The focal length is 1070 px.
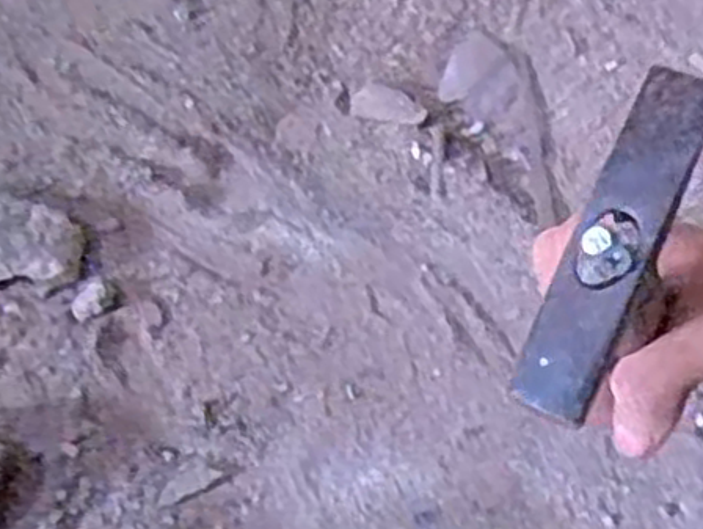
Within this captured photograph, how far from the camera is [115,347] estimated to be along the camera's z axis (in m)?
0.53

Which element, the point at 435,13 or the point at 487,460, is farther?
the point at 435,13

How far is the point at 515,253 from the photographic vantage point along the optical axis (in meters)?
0.55

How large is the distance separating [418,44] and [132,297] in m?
0.23

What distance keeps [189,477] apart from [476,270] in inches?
6.93

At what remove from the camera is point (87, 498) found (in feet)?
1.62

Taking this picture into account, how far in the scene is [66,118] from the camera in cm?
60.8

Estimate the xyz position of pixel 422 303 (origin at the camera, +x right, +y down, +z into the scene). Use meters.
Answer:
(0.036, 0.020, 0.542)

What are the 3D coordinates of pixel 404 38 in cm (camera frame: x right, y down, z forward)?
(3.1, -13.4, 63.4)

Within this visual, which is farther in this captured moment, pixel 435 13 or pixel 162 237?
pixel 435 13

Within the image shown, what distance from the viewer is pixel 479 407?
0.52m

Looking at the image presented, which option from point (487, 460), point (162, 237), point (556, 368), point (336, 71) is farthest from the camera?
point (336, 71)

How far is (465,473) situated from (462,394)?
0.04m

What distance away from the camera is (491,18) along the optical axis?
63.7cm

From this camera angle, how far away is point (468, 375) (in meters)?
0.52

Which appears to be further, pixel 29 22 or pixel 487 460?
pixel 29 22

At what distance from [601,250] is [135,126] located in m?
0.40

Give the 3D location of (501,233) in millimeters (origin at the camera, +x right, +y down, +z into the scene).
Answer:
(77, -16, 557)

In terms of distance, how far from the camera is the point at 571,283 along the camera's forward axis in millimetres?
255

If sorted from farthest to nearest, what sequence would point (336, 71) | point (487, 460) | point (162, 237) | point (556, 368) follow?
point (336, 71) > point (162, 237) > point (487, 460) > point (556, 368)

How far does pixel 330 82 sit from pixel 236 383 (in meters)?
0.19

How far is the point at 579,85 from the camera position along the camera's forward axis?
61.3cm

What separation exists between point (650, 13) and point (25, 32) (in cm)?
37.4
